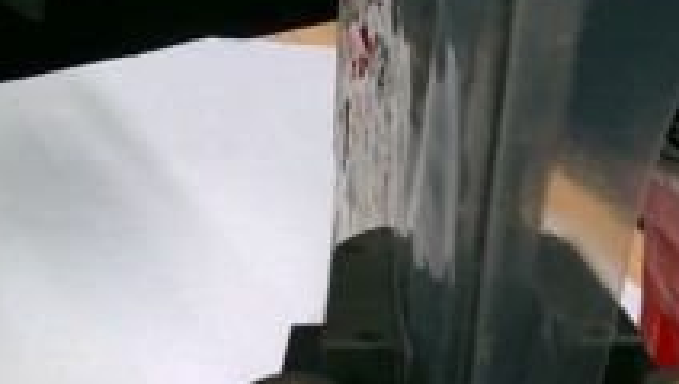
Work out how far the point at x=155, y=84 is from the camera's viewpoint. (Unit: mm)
About 635mm.
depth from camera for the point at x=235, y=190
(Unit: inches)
Depth: 20.9in.
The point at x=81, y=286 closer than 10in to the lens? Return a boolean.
false
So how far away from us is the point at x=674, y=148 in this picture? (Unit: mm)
Roughly 1849mm.
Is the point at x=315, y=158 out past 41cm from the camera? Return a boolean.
true
